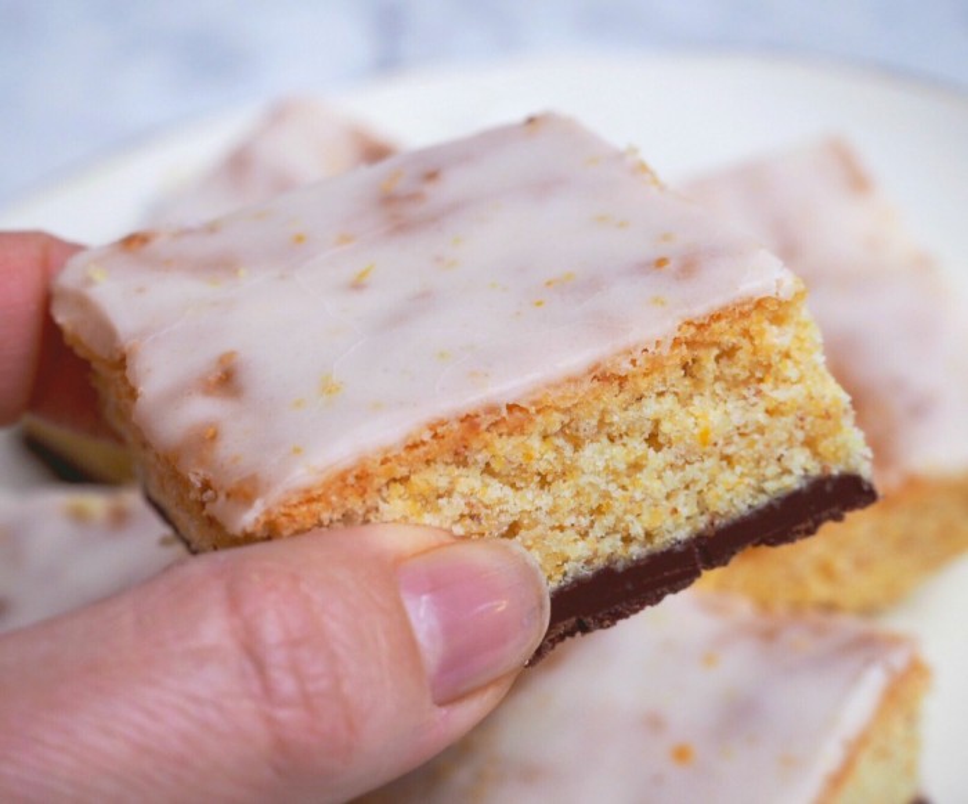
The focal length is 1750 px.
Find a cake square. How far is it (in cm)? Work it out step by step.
Pixel: (475, 370)
Edge pixels: (54, 314), (851, 414)
Apparent span = sqrt((851 - 54)**2 + (414 - 314)**2) = 803 px
Real span ~ 6.7 cm
Distance from the camera = focal length * real span / apparent span = 1750 * 6.7 / 803 = 14.6 cm
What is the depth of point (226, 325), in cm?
14.7
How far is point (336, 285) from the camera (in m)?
0.149
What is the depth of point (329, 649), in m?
0.131
